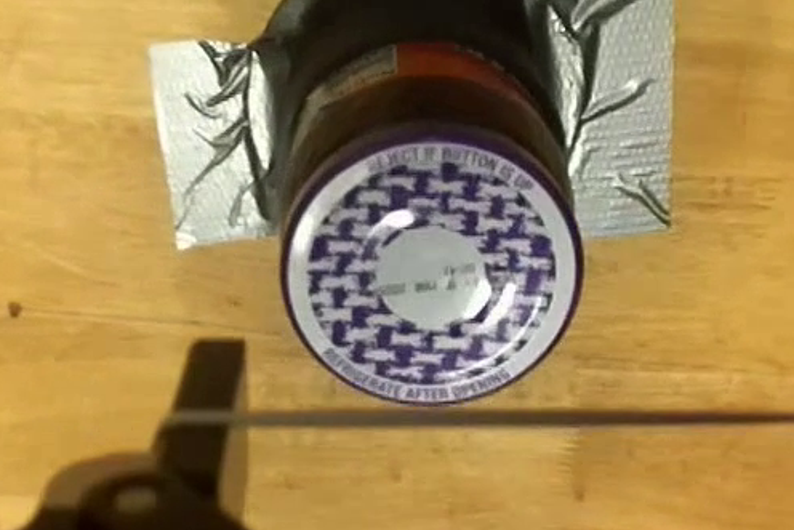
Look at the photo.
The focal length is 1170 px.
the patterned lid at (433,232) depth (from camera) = 24.1 cm
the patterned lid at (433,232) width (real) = 6.2 cm
